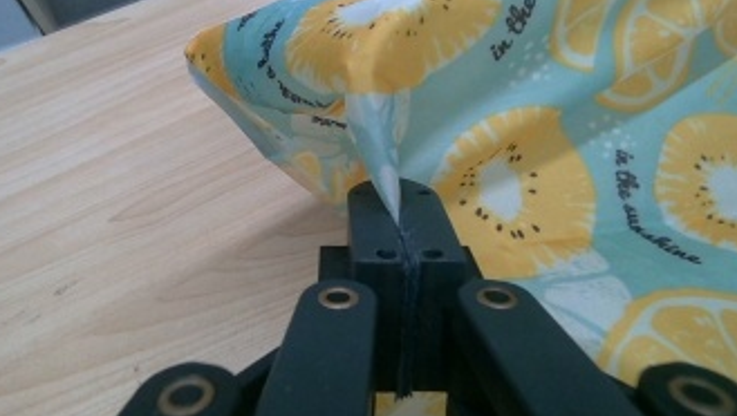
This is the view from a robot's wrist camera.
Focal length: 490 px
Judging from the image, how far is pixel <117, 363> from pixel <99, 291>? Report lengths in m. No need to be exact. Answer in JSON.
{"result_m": 0.04}
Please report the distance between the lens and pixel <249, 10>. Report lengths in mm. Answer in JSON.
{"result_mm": 331}
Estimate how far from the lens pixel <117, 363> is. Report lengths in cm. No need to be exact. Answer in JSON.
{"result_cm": 20}
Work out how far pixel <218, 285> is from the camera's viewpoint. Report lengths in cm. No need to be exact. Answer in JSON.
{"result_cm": 22}
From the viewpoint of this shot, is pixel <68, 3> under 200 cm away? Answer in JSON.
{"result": true}
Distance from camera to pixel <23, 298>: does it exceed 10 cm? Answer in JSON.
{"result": true}
